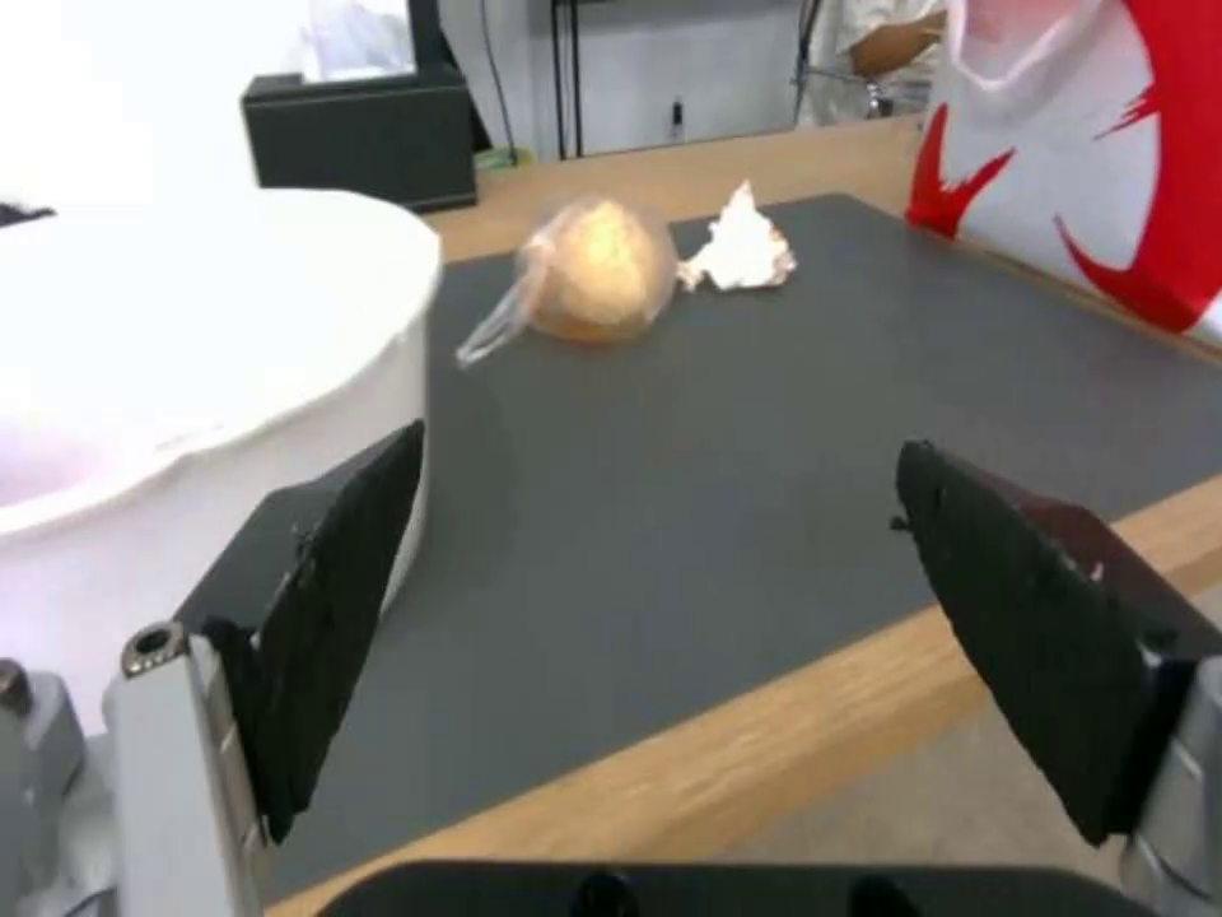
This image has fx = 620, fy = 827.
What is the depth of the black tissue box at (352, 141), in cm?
56.1
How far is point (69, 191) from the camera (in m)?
0.630
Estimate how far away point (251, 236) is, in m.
0.315
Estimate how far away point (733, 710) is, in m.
0.215
